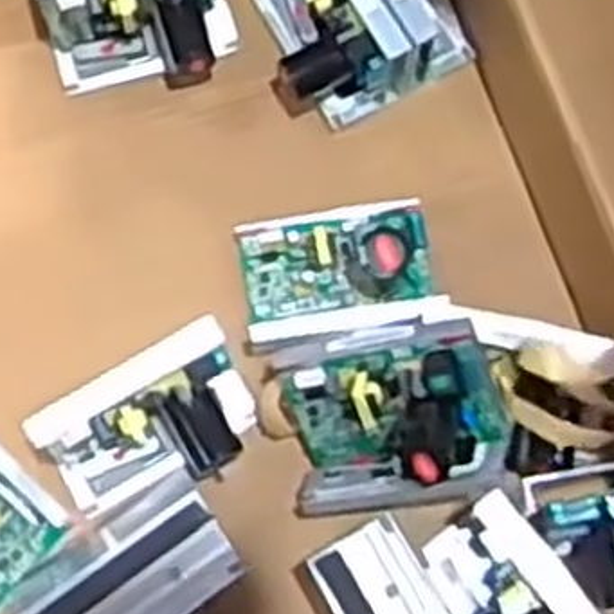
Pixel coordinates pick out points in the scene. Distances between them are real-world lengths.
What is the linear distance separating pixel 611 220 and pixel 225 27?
0.27m

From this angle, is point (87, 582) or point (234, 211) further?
point (234, 211)

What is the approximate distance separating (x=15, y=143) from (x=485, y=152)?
28.8cm

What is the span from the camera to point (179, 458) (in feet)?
2.47

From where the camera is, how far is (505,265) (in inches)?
32.03

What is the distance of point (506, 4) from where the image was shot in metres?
0.74

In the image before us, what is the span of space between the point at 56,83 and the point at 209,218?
131mm

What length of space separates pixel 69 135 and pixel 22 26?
8.8 centimetres

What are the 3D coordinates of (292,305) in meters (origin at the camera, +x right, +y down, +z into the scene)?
(-0.009, -0.001, 0.770)

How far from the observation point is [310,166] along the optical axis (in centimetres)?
82.5

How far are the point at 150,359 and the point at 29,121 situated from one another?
186 millimetres

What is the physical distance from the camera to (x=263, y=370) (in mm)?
753

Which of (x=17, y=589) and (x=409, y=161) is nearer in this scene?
(x=17, y=589)

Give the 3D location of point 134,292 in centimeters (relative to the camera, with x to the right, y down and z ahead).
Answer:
(-10.1, -0.9, 76.5)

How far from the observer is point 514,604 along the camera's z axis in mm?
691

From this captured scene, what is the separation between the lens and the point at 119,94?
2.662 feet

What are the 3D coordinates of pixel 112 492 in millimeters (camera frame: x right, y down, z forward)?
(-110, 105, 754)

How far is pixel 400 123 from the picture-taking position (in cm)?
83.2

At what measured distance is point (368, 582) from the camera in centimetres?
67.4

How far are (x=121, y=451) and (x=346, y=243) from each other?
17.5 cm
